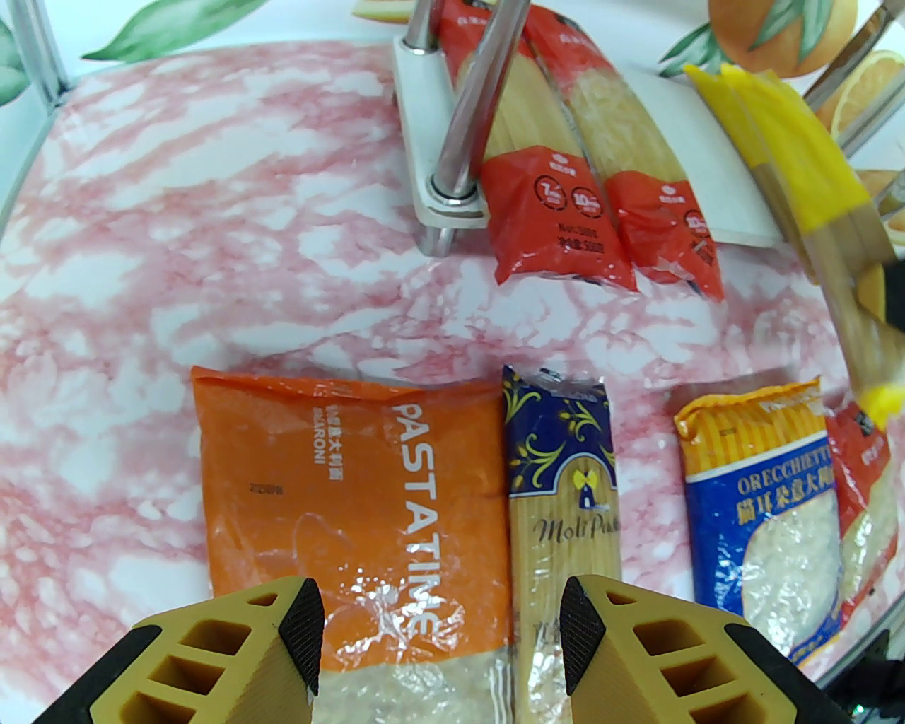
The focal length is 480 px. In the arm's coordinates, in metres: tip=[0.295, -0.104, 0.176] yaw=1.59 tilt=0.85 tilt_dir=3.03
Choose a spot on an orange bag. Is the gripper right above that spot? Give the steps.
Orange bag: pixel (318, 459)
Spot straight below the gripper: (375, 561)
Offset right in the picture ≈ -0.027 m
Offset up in the picture ≈ 0.048 m
Picture right, in the arm's axes = (cos(yaw), sin(yaw)) = (cos(1.59), sin(1.59)) = (-0.019, 1.000)
Picture up, in the arm's axes = (-sin(yaw), cos(yaw)) = (-1.000, -0.019)
Move = offset right × picture right + offset up × picture up = -0.027 × (-0.019, 1.000) + 0.048 × (-1.000, -0.019) = (-0.047, -0.028) m
Goal = tip + move = (0.295, -0.104) + (-0.047, -0.028) = (0.248, -0.132) m
Distance to move = √((-0.047)² + (-0.028)²) = 0.055 m
Lined up (within 0.02 m)? 0.055 ≥ 0.02, so no
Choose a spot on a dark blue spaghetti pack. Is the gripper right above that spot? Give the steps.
Dark blue spaghetti pack: pixel (562, 439)
Spot straight below the gripper: (375, 561)
Offset right in the picture ≈ 0.100 m
Offset up in the picture ≈ 0.062 m
Picture right, in the arm's axes = (cos(yaw), sin(yaw)) = (cos(1.59), sin(1.59)) = (-0.019, 1.000)
Picture up, in the arm's axes = (-sin(yaw), cos(yaw)) = (-1.000, -0.019)
Move = offset right × picture right + offset up × picture up = 0.100 × (-0.019, 1.000) + 0.062 × (-1.000, -0.019) = (-0.064, 0.099) m
Goal = tip + move = (0.295, -0.104) + (-0.064, 0.099) = (0.231, -0.005) m
Distance to move = √((-0.064)² + 0.099²) = 0.118 m
Lined up (within 0.02 m)? 0.118 ≥ 0.02, so no
